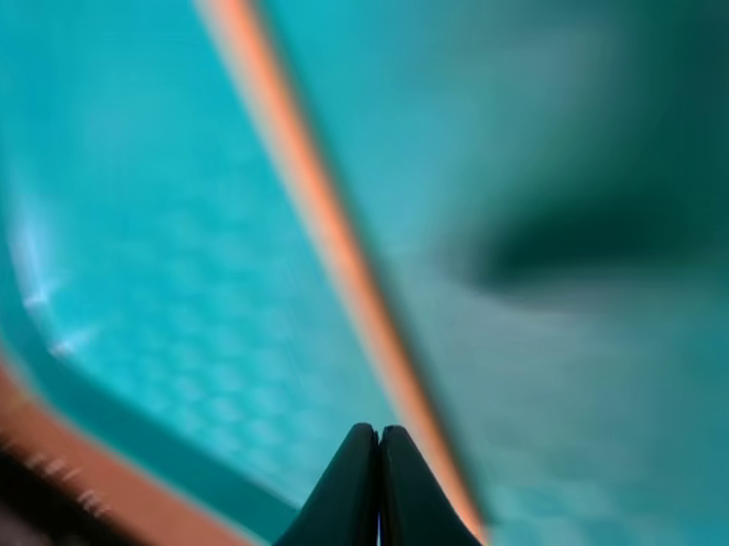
sensor-to-spot at pixel (255, 187) distance ... 13.3 cm
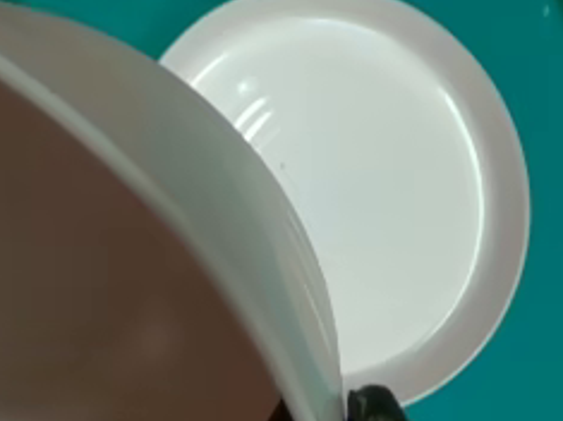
sensor-to-spot at pixel (1, 295) distance ... 14.3 cm
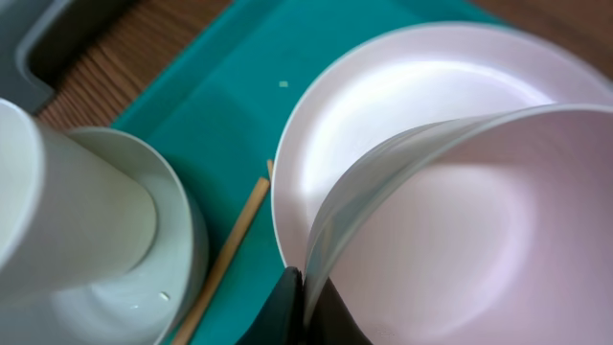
sensor-to-spot at pixel (303, 90) distance ... 19.6 cm
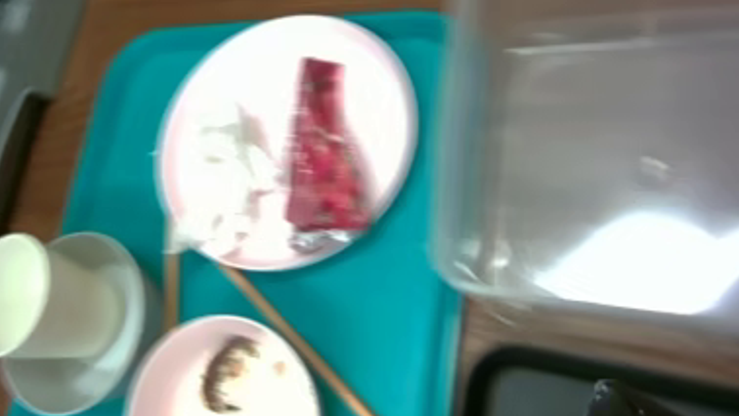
sensor-to-spot at pixel (292, 245) distance ... 40.5 cm
